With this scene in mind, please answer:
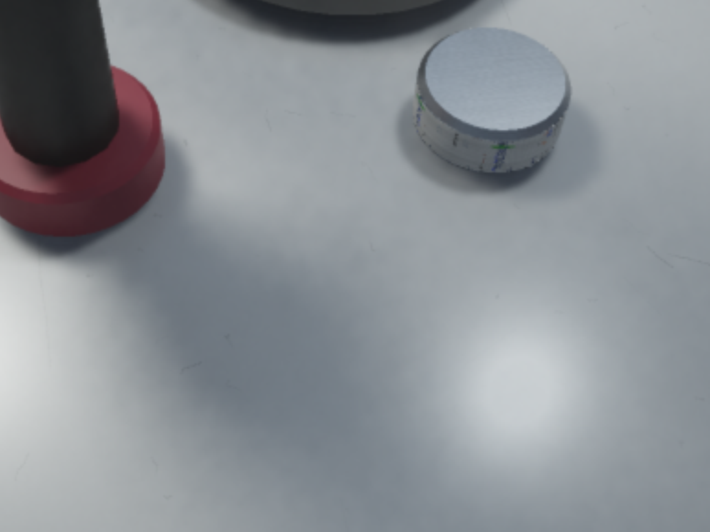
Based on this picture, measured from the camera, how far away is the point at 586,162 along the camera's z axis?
630 millimetres

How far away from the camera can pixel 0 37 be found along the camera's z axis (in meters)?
0.49

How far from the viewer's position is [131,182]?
1.864 ft

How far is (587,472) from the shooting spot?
20.48 inches

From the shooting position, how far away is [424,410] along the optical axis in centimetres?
53.4
